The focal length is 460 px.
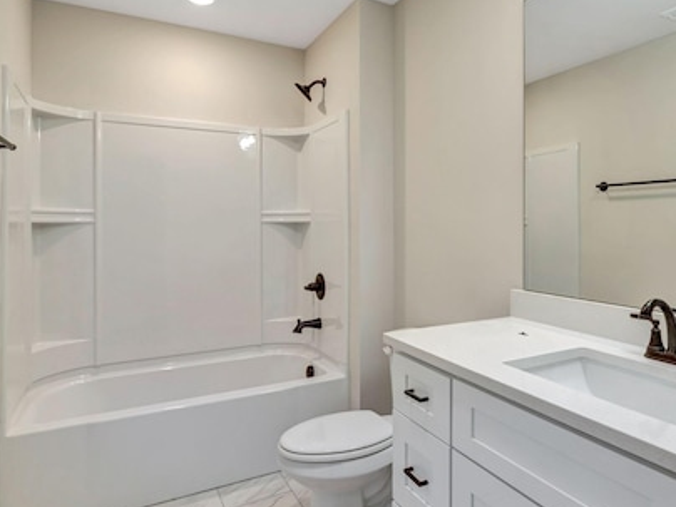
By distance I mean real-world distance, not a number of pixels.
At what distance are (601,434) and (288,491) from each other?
6.34 feet

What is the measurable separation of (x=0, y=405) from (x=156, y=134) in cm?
161

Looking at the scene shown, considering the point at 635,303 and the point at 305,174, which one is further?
the point at 305,174

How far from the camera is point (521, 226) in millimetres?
1695

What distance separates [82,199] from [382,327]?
1868 millimetres

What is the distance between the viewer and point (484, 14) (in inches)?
71.9

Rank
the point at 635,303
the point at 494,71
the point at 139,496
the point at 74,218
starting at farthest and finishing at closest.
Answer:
the point at 74,218
the point at 139,496
the point at 494,71
the point at 635,303

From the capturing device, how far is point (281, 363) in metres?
3.19

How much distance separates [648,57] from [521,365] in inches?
38.8

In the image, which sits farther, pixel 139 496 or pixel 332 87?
pixel 332 87

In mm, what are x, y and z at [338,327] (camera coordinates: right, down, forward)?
(21, 431, 2769)

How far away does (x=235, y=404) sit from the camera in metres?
2.45

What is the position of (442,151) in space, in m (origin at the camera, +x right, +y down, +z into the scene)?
(0.50, -0.49, 2.12)

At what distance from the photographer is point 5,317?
215 centimetres

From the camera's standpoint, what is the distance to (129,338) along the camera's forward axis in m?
2.95

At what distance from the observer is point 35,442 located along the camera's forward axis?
2.18 m

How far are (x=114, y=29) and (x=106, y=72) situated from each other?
262 millimetres

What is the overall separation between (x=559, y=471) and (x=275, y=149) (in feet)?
9.09

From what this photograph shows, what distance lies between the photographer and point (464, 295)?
6.61ft

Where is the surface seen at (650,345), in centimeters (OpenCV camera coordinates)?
(83, 24, 113)

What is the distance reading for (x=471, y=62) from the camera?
1913mm

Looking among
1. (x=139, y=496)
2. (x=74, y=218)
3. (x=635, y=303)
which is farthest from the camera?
(x=74, y=218)

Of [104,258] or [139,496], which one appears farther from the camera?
[104,258]
